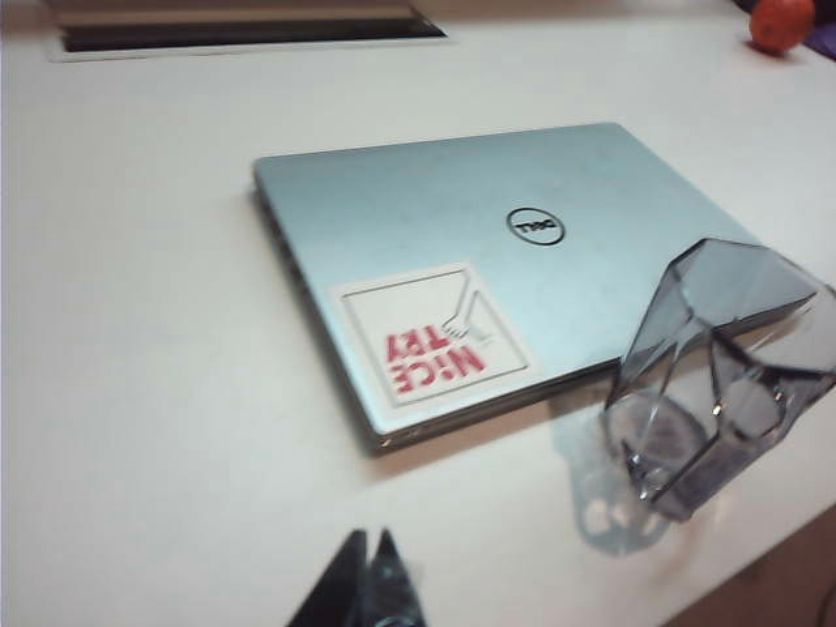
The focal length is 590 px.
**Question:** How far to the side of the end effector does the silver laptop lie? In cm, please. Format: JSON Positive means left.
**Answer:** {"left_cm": -3.6}

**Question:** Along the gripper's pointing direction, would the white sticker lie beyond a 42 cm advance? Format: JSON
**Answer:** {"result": false}

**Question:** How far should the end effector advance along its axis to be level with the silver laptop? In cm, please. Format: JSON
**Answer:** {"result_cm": 25.8}

